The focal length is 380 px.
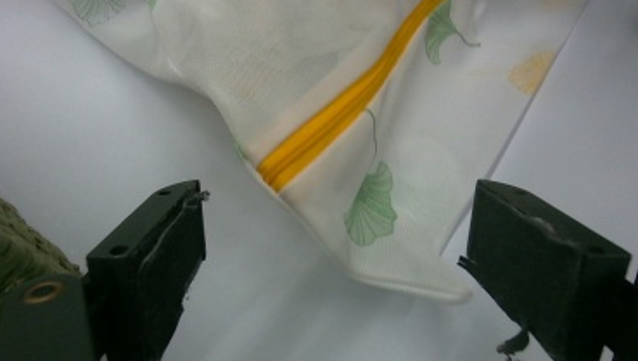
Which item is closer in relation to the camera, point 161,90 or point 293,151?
point 293,151

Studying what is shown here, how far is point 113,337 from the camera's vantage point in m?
0.07

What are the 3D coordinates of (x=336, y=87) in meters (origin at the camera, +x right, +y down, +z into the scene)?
(0.007, -0.037, 0.147)

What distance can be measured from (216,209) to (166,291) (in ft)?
0.34

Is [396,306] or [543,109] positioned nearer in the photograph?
[396,306]

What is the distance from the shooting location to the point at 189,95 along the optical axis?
218 mm

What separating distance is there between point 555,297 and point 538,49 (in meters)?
0.25

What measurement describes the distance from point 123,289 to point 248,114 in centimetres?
8.2

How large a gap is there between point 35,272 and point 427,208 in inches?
6.31

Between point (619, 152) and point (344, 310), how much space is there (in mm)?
188

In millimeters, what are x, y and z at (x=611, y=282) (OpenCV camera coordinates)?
(53, 18, 69)

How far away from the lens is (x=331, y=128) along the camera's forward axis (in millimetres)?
139

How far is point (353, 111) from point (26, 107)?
7.32 inches

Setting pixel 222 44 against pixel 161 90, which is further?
pixel 161 90

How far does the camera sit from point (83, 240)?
0.543ft

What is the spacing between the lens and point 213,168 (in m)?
0.19

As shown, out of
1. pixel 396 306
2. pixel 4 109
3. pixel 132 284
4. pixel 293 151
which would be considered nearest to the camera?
pixel 132 284

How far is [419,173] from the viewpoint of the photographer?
20.1cm

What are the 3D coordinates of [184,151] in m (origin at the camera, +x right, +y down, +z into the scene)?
(-0.072, -0.016, 0.197)

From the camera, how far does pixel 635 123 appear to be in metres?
0.23

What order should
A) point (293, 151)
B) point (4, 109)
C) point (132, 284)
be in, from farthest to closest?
point (4, 109) > point (293, 151) > point (132, 284)

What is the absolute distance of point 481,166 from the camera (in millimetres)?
207

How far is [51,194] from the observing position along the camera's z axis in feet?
0.58
